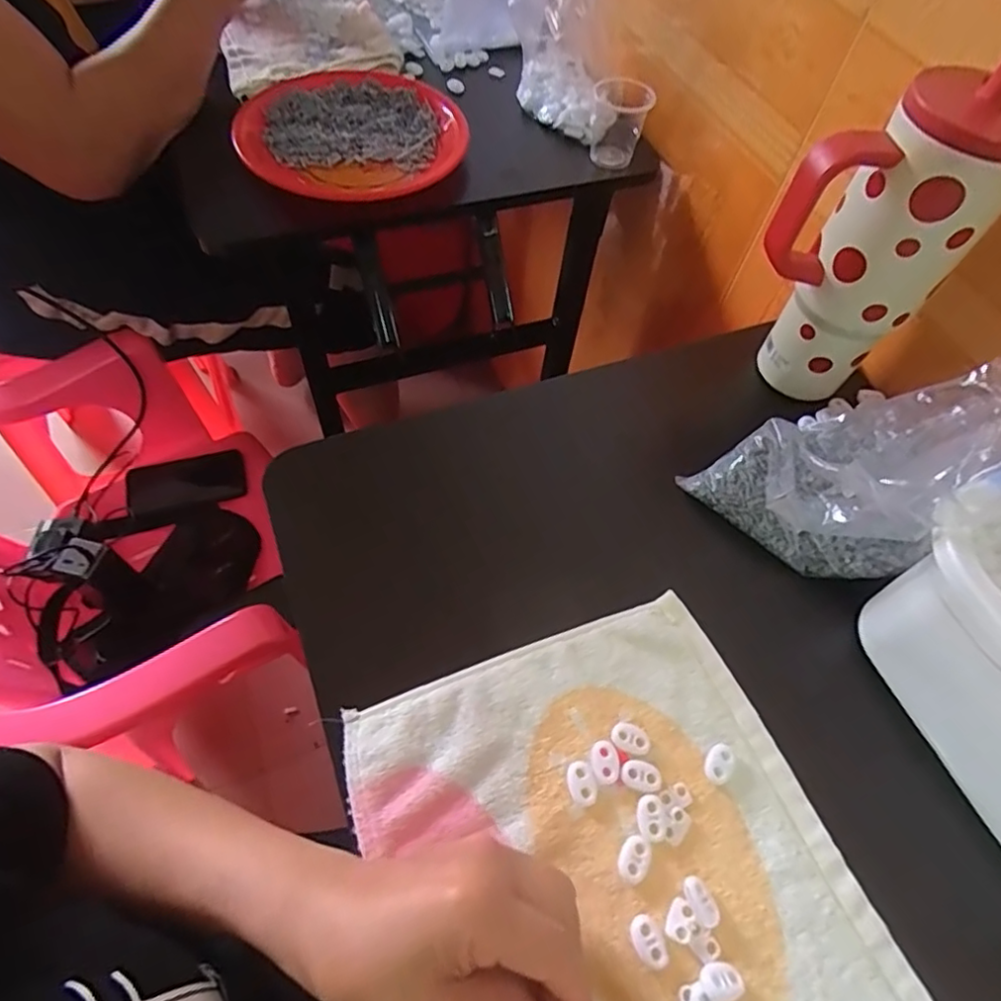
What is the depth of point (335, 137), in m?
0.615
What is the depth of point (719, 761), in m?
0.340
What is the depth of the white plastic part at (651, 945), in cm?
29.6
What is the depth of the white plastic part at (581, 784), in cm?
33.1
